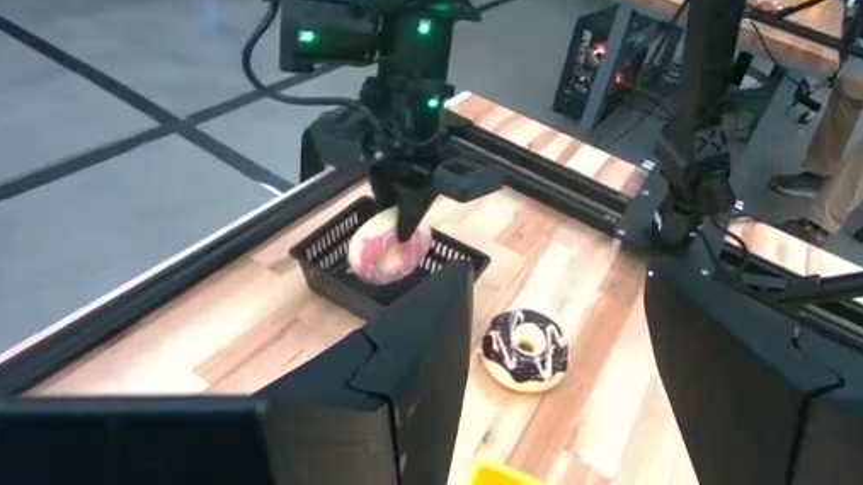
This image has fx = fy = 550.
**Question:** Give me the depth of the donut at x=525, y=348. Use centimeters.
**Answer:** 50.0 cm.

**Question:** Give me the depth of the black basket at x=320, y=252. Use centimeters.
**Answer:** 53.6 cm.

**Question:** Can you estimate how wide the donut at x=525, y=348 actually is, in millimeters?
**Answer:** Somewhere near 79 mm.

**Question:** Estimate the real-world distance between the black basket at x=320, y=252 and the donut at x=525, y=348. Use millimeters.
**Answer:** They're about 217 mm apart.

